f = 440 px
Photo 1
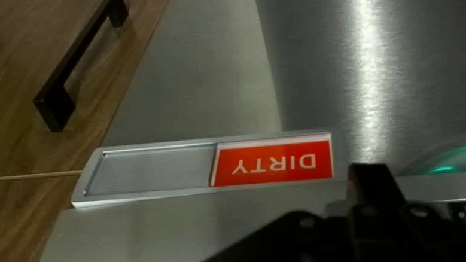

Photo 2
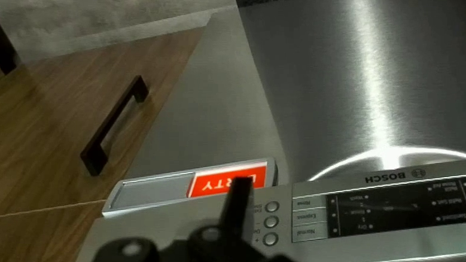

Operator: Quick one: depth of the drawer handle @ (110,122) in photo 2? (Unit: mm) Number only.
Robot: 630
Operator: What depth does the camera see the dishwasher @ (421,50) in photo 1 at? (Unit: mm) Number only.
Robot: 363
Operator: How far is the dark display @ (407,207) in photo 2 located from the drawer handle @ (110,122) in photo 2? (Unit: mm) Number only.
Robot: 430
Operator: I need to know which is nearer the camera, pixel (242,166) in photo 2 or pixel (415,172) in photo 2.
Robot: pixel (415,172) in photo 2
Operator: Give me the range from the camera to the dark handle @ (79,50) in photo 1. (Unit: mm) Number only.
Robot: 453
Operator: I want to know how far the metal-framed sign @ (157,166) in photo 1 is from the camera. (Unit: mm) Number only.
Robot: 302
